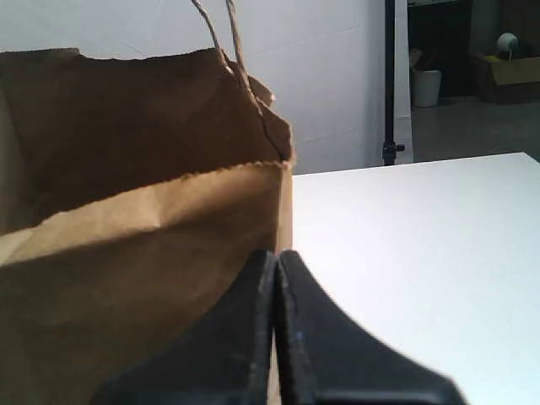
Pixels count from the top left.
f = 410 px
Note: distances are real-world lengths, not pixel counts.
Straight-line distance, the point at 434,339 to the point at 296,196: thirty-three centimetres.
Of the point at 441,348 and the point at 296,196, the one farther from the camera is the point at 296,196.
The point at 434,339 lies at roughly thirty-seven centimetres from the camera.
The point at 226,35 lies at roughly eighty-nine centimetres from the camera.
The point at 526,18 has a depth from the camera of three hundred twenty-three centimetres.
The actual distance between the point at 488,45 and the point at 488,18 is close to twenty-one centimetres.
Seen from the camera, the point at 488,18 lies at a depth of three hundred thirty-nine centimetres.
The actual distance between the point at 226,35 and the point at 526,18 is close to three hundred twenty-seven centimetres.
